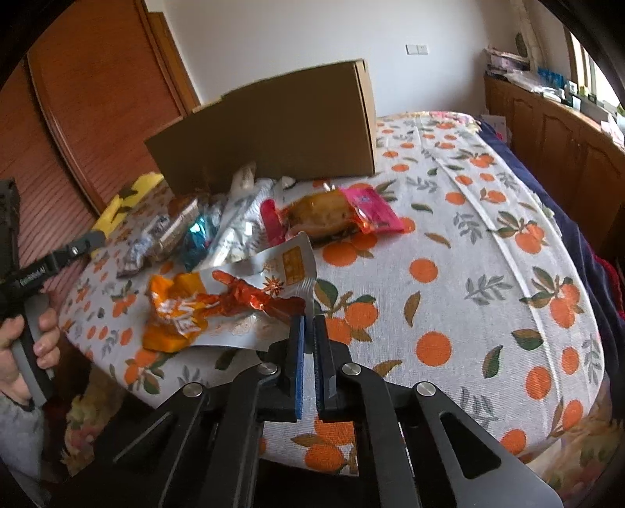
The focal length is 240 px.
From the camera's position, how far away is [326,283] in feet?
0.539

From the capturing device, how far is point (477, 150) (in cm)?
23.8

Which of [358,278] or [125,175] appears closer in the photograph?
[358,278]

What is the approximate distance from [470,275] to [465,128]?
12.30 inches

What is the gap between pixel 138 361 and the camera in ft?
0.499

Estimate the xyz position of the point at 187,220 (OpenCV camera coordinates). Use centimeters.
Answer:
(-12.7, -4.1, 23.6)

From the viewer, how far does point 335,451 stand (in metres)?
0.089

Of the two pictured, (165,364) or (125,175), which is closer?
(165,364)

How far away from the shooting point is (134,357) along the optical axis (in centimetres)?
15.6

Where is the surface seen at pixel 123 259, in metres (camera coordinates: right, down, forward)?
(-0.260, 0.001, 0.272)

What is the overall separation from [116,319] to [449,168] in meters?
0.403

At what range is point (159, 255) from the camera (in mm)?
234

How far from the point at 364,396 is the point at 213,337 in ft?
0.368

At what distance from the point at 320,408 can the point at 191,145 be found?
1.006 feet

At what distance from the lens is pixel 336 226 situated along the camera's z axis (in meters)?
0.175

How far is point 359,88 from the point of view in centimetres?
17.2

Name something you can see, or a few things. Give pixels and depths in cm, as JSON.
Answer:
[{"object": "box", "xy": [273, 129], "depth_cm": 22.3}, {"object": "silver-and-orange packet", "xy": [234, 296], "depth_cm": 15.2}]

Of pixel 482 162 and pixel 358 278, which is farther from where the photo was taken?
pixel 482 162
